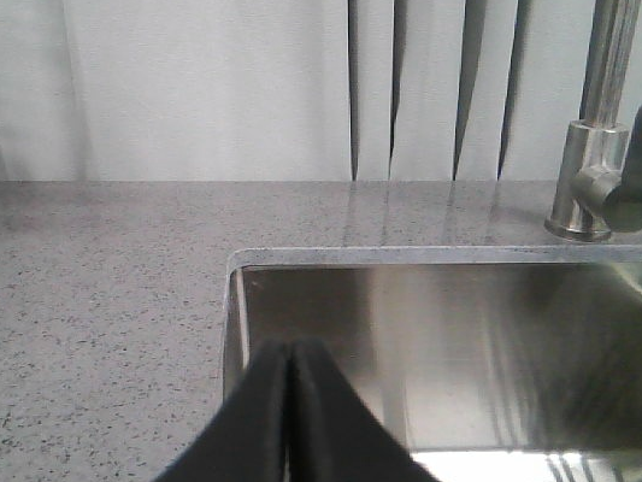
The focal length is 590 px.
How far from the camera would you say the spot at (555, 307) is? A rough figure will do.
=> 51 cm
How far from the camera would you say the spot at (201, 70) is? A rough figure will do.
=> 59 cm
How far from the camera would you say the spot at (18, 241) is? A rough figure will do.
=> 47 cm
How far from the camera would you say the spot at (528, 397) is? A rough figure will do.
=> 56 cm
